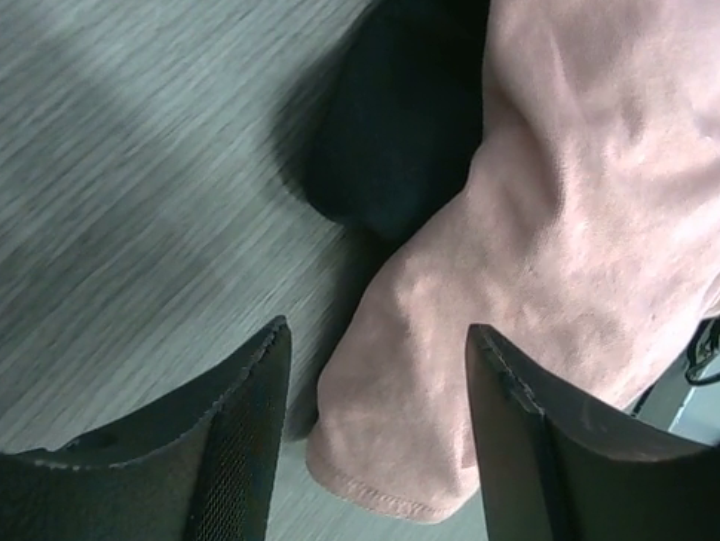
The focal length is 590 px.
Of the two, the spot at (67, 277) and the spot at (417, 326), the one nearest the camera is the spot at (67, 277).
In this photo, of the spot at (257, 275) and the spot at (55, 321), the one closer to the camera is the spot at (55, 321).
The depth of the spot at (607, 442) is 6.8 cm.
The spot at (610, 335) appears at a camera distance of 18.2 cm.
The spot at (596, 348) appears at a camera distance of 18.3 cm.
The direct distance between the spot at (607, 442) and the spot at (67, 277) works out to 11.6 cm.
